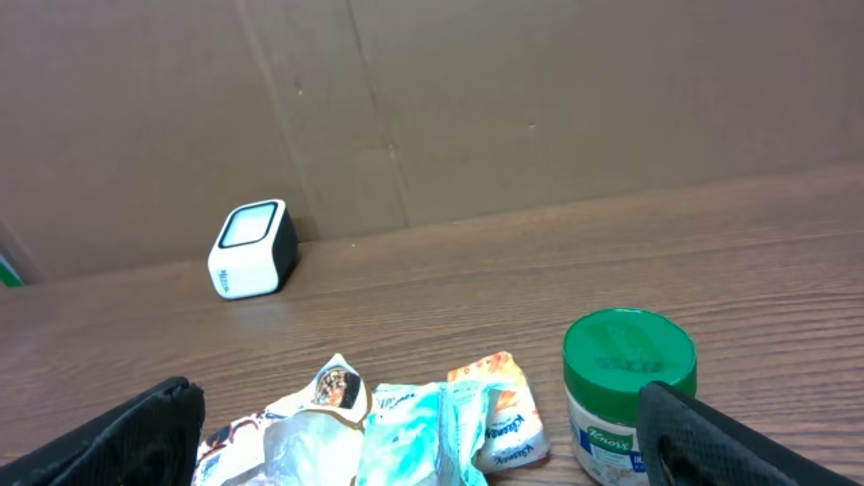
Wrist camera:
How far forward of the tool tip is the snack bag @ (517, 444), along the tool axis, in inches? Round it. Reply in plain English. Along the tool axis, the snack bag @ (517, 444) sits beyond the tool tip by 5 in.
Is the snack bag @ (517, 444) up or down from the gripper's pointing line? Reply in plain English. To aim directly at the snack bag @ (517, 444), the end effector must shift, in its own frame, down.
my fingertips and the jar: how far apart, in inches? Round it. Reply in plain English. The Euclidean distance from the gripper fingertips to the jar is 7 in.
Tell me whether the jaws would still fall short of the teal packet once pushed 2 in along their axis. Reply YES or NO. YES
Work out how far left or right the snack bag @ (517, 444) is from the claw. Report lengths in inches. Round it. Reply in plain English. Taken left-right from the claw, the snack bag @ (517, 444) is located 2 in to the right.
